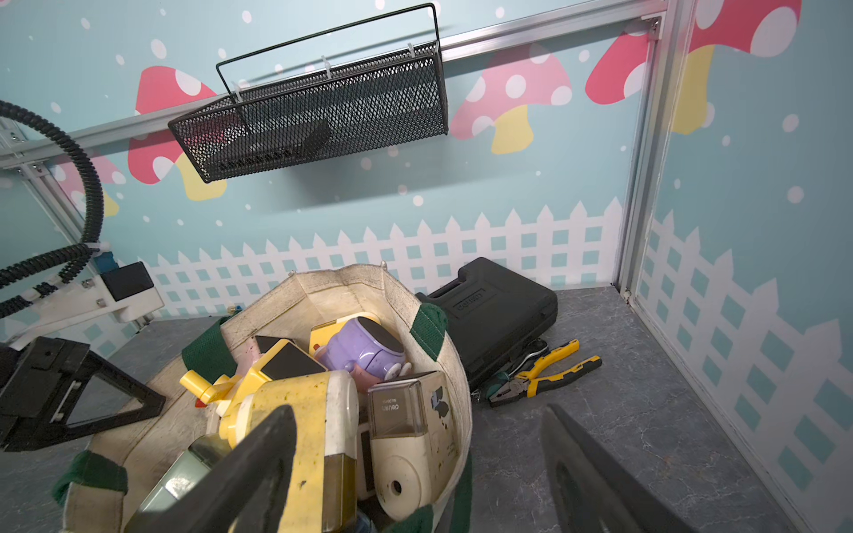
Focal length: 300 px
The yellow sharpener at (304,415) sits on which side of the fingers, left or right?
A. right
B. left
B
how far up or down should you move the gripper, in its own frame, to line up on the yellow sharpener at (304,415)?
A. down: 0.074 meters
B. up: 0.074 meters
A
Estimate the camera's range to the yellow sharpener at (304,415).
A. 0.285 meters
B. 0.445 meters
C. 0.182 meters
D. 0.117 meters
C
